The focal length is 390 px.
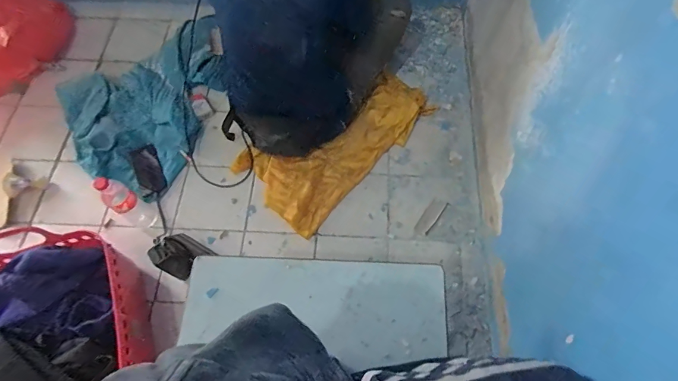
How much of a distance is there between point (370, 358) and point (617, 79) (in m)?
0.569

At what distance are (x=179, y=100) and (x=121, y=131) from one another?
0.193 meters

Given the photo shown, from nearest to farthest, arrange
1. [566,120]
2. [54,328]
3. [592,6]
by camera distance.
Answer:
[592,6] → [566,120] → [54,328]

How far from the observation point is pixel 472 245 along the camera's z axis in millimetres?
1065

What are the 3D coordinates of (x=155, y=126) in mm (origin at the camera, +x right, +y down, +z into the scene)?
(-565, -199, 1255)

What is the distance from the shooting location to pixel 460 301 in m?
1.030

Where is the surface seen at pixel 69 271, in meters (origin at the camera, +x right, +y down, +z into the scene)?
(-0.618, 0.188, 0.945)

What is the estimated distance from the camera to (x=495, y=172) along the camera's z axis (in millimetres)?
998

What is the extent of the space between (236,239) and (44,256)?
0.424 metres

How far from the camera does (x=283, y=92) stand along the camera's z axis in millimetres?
1181

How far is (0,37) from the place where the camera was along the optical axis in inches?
50.88

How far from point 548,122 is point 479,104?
0.429 m

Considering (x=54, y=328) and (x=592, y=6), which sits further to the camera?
(x=54, y=328)

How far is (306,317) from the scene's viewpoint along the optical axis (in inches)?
26.44

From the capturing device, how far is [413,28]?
55.88 inches

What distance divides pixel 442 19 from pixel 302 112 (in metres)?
0.650

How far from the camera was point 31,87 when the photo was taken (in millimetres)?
1410

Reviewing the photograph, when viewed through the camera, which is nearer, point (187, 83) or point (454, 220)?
point (454, 220)

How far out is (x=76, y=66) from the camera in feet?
4.870

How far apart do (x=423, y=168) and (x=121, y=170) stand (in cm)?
89.9

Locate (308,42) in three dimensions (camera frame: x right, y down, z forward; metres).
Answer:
(-0.084, -0.426, 1.138)

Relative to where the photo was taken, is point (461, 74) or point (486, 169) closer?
point (486, 169)

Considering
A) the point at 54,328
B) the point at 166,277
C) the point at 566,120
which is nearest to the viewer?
the point at 566,120
